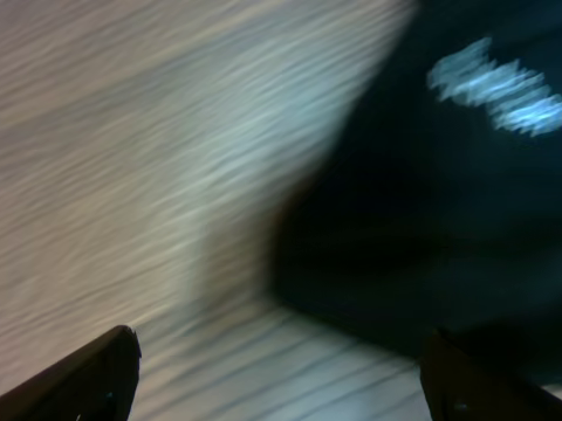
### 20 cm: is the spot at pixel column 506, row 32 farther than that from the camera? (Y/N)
N

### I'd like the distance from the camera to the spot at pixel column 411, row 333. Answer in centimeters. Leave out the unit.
15.0

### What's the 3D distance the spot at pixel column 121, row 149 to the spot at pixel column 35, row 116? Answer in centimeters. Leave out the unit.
4.0

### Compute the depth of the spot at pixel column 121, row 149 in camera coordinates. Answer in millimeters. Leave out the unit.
154

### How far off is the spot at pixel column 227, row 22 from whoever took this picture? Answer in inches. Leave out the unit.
5.7

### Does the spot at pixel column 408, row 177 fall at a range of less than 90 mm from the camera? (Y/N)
N

